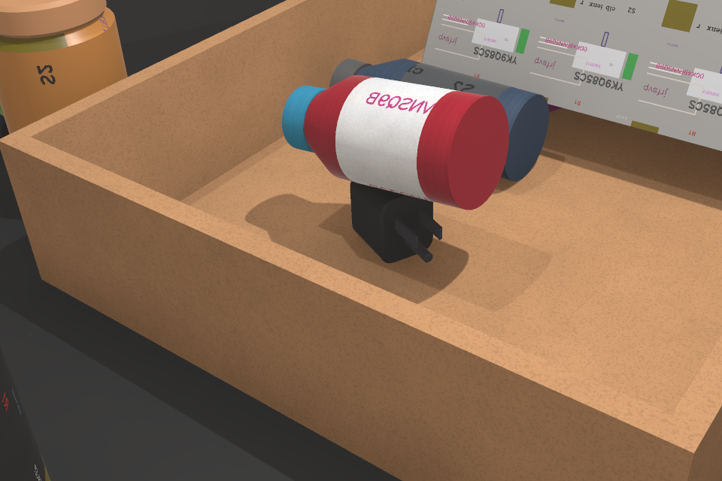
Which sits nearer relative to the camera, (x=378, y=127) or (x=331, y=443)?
(x=331, y=443)

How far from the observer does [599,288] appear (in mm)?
398

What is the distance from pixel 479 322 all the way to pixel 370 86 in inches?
4.35

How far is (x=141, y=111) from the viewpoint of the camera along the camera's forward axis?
16.91 inches

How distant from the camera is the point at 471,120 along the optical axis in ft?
1.172

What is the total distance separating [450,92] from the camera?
368mm

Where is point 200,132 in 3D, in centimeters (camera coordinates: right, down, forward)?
(-8.3, -5.6, 46.7)

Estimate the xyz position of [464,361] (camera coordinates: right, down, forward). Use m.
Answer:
(0.031, 0.036, 0.267)

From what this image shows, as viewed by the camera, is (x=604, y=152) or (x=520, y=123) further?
(x=604, y=152)

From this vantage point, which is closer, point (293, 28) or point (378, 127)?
point (378, 127)

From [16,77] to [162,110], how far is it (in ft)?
0.223

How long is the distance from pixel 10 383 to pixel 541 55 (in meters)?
0.327

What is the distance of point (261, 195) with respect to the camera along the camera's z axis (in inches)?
18.60

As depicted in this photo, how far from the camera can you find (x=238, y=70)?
18.70 inches

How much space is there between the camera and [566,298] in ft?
1.291

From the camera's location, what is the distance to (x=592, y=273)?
0.407 m

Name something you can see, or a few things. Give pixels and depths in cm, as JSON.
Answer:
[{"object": "plug", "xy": [393, 222], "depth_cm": 40.6}]
